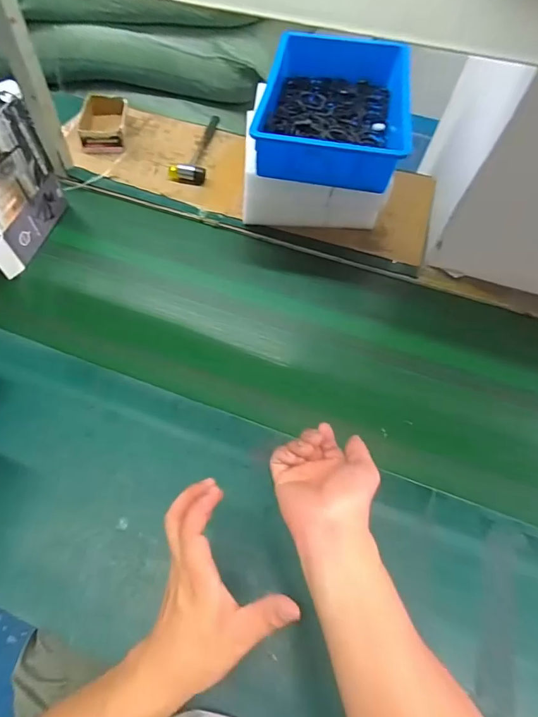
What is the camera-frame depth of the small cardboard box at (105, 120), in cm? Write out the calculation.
Edge pixels: (101, 95), (101, 154)
True size across the view ≈ 15.0 cm
Apparent size = 154 - 95 = 59 px
Focal length ≈ 400 px
Distance = focal length * true size / apparent size = 400 * 15.0 / 59 = 101.7 cm
